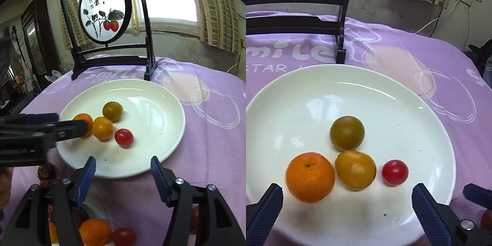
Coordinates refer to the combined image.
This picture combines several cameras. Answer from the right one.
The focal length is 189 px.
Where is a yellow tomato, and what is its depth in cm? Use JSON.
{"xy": [355, 170], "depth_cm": 17.2}
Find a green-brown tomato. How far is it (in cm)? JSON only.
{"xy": [347, 132], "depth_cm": 19.6}
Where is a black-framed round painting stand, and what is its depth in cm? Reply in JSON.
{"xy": [264, 24], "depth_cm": 31.5}
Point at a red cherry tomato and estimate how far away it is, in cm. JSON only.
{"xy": [395, 172], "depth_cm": 18.6}
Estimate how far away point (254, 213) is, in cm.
8.1
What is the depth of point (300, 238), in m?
0.131
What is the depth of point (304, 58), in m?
0.320
